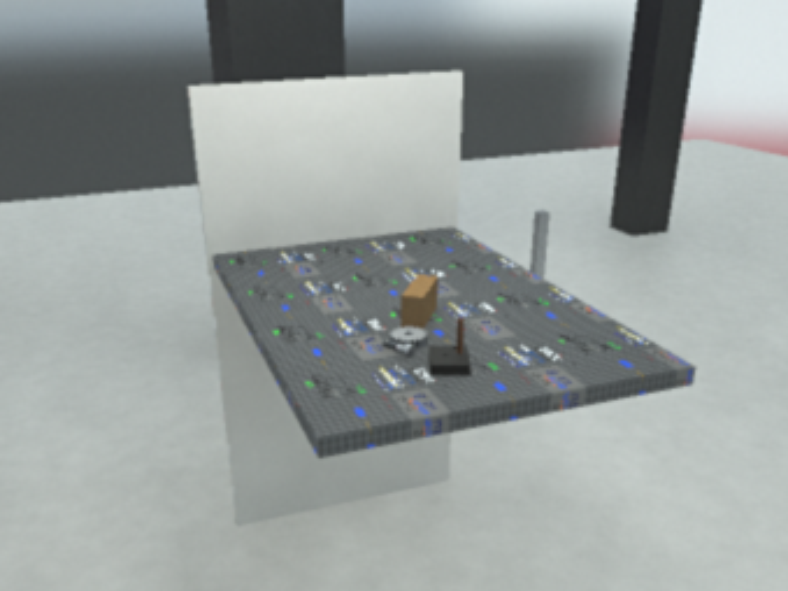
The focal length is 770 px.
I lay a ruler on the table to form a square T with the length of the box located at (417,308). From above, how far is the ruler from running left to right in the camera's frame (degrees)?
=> About 15 degrees.
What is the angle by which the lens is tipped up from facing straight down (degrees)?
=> About 70 degrees.
